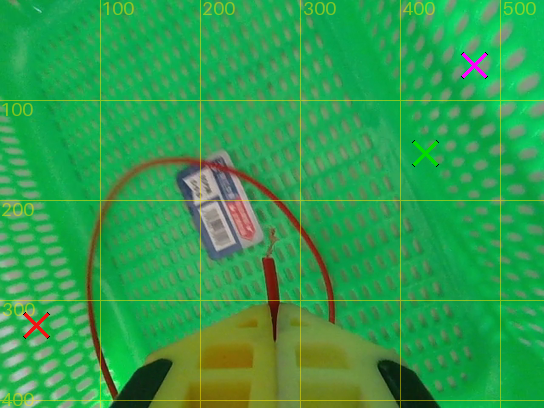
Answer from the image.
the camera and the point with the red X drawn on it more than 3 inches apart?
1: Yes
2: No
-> 1
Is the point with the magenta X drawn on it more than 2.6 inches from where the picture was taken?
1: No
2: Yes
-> 2
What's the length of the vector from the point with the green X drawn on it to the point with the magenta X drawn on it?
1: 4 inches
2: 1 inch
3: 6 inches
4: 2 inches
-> 4
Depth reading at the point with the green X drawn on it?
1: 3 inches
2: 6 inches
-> 2
